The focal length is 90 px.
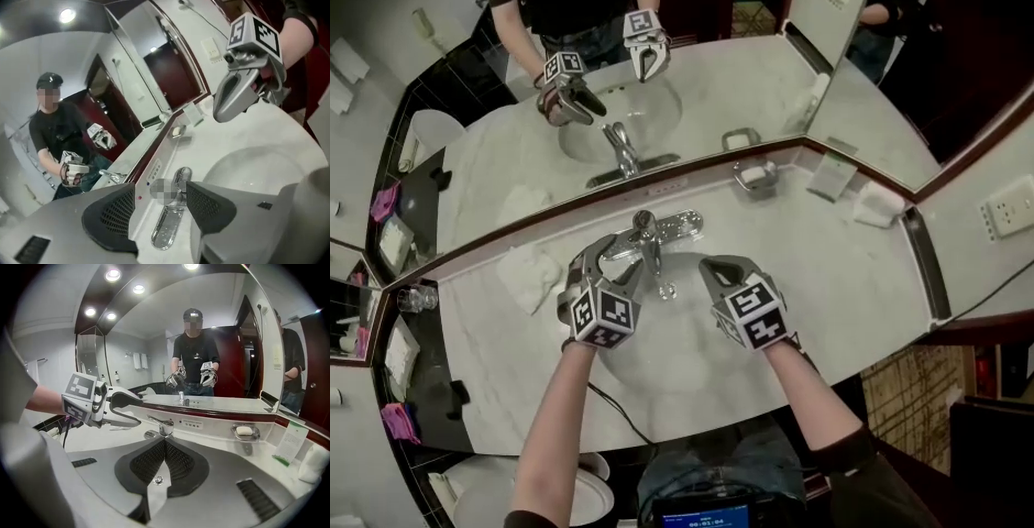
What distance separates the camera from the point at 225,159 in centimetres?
26.9

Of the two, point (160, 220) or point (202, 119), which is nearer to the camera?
point (160, 220)

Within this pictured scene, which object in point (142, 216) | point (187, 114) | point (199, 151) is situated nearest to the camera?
point (142, 216)

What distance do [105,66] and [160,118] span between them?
0.94 meters

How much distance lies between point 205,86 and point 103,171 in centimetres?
82.2

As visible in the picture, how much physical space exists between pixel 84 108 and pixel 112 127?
57.6 cm

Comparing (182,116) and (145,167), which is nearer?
(145,167)

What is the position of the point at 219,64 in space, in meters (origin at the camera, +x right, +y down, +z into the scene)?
(0.387, -0.486, 0.506)

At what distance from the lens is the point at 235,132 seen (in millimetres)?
340

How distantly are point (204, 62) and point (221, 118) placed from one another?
0.66 m

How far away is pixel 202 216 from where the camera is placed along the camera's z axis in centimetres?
6.1

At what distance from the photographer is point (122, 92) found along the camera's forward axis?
93.9cm

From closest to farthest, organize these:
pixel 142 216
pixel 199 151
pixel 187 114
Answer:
pixel 142 216 < pixel 199 151 < pixel 187 114

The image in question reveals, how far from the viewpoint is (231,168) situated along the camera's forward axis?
0.23 m

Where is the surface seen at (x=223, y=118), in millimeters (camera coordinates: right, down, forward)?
(97, -24, 135)

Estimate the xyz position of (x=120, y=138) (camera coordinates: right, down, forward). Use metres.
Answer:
(-0.855, 0.107, 1.592)

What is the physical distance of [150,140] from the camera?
717 mm

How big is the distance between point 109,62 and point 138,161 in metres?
1.15

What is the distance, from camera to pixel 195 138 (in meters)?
0.45

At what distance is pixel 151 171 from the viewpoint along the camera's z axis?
0.961ft

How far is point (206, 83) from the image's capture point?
616 millimetres

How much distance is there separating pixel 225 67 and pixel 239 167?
0.66 metres

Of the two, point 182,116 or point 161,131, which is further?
point 182,116
